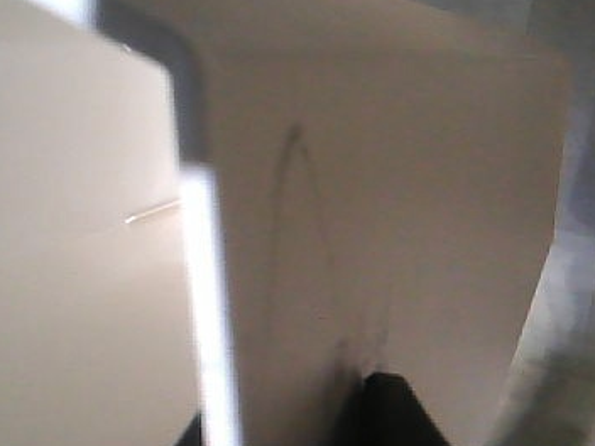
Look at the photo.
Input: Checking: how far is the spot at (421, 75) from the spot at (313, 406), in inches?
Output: 2.0
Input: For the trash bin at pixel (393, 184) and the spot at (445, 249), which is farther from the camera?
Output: spot at (445, 249)
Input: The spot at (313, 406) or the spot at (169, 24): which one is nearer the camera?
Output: spot at (169, 24)
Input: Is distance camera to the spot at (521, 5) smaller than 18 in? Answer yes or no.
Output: no
